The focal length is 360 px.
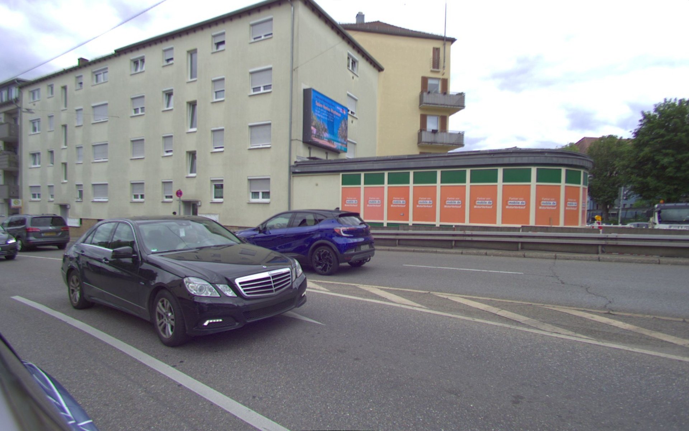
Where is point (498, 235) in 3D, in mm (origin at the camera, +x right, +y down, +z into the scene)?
(5290, 690, 11877)

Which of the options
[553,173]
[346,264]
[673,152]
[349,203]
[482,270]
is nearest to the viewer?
[346,264]

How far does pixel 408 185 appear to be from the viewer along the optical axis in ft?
50.8

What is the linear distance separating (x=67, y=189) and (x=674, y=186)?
55101 mm

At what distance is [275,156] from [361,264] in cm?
1249

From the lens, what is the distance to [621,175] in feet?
134

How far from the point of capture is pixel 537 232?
12.3 m

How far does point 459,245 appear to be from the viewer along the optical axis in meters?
12.7

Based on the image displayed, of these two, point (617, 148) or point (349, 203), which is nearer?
point (349, 203)

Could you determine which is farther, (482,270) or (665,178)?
(665,178)

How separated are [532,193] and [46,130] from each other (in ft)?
123

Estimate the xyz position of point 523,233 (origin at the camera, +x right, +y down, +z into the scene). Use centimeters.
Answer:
(590, 61, 1149)

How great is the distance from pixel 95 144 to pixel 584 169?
31.3 m

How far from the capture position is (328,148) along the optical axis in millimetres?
21126

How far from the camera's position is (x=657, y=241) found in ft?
32.3

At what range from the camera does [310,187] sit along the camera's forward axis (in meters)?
18.0

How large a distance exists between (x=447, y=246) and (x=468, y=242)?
760 millimetres

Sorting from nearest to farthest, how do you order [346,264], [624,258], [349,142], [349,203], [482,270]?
[346,264], [482,270], [624,258], [349,203], [349,142]

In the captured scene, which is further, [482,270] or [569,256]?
[569,256]

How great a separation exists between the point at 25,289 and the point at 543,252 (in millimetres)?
13489

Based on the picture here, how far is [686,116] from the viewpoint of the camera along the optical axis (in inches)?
1357

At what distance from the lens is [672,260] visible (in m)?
9.35

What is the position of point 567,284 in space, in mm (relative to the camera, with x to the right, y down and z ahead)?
(4480, 1343, 7009)
